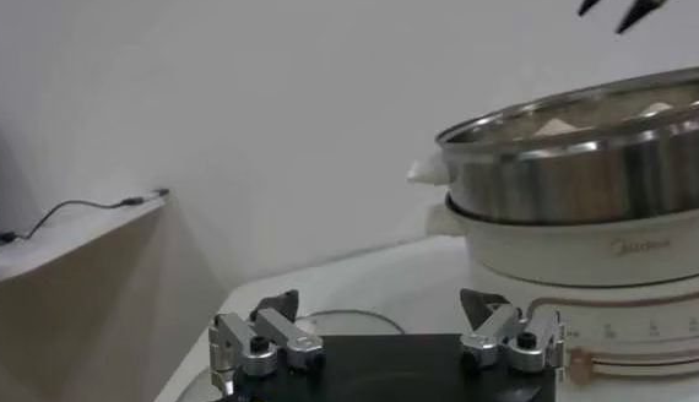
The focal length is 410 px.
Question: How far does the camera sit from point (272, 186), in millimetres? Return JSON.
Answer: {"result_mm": 773}

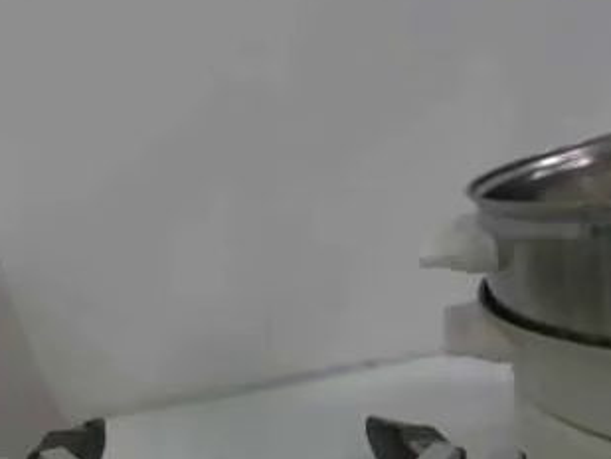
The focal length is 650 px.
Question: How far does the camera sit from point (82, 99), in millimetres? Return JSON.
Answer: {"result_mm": 711}

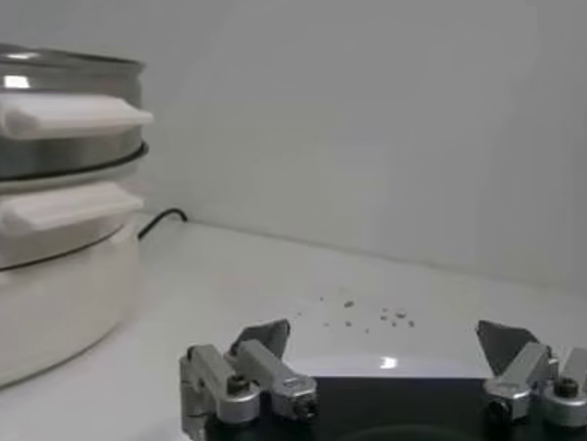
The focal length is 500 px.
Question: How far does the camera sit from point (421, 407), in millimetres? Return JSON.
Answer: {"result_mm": 148}

